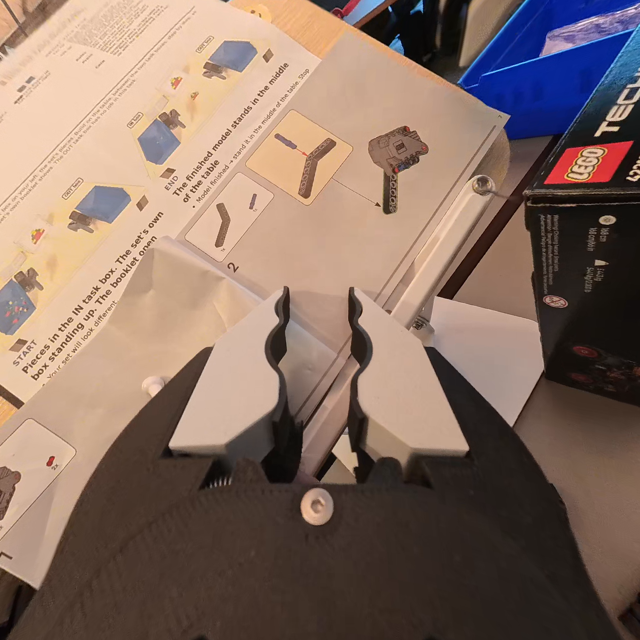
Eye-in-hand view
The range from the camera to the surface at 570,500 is 0.192 m.
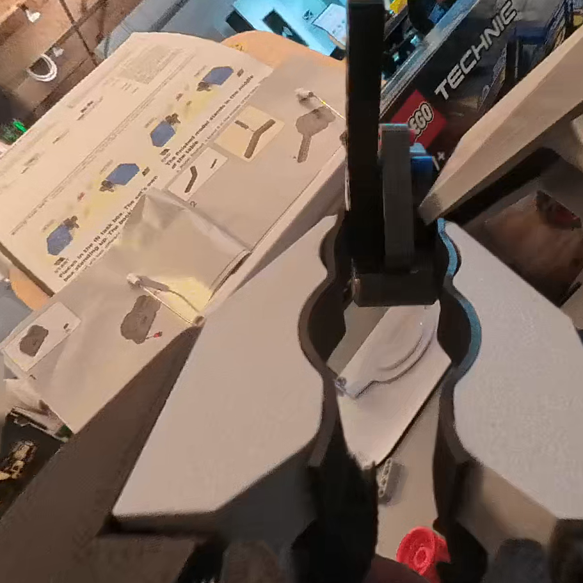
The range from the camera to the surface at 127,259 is 0.464 m.
